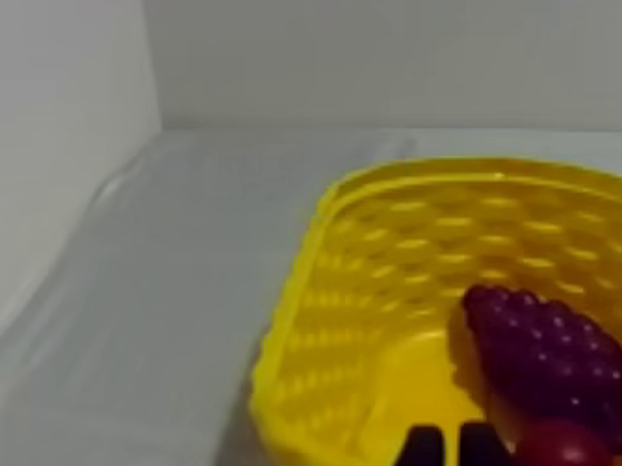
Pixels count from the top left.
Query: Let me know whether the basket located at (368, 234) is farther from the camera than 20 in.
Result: no
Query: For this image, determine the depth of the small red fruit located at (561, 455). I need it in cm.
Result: 28.0 cm
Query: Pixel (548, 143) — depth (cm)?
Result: 63.3 cm
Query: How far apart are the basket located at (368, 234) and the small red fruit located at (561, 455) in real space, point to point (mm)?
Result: 159 mm
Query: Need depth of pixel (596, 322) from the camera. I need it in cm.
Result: 37.2 cm
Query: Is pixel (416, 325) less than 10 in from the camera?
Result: no
